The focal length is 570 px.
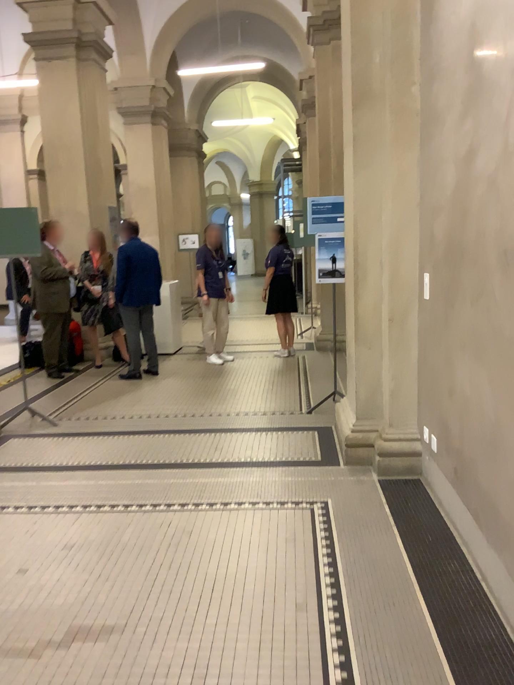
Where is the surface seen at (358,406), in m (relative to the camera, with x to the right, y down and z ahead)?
(0.68, 0.48, 3.79)

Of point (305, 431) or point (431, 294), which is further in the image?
point (305, 431)

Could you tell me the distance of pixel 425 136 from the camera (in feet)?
9.84

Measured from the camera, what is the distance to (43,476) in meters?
3.67

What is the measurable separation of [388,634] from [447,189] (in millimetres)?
1906

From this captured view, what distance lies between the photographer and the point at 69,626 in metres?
2.19

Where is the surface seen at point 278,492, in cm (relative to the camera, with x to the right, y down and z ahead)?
(13, 92, 334)

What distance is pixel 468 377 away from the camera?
247 centimetres

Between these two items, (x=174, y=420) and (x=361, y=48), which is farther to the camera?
(x=174, y=420)

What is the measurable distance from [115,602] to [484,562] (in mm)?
1520

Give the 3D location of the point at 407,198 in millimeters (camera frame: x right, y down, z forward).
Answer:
(855, -776, 3244)

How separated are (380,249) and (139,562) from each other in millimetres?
2196

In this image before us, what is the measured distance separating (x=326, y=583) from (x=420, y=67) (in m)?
2.58

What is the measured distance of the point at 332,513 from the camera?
3.03 meters

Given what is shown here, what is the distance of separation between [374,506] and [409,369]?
0.87 m

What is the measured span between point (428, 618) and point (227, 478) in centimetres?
165

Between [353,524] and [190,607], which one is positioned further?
[353,524]

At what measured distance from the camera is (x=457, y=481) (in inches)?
106

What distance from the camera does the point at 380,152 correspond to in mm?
3338

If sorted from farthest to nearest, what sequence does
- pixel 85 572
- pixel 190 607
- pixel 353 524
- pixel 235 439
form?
pixel 235 439 → pixel 353 524 → pixel 85 572 → pixel 190 607

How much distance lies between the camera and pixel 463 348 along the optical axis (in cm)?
253

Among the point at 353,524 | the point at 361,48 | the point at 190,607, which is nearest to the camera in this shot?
the point at 190,607

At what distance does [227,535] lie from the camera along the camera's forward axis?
2863mm
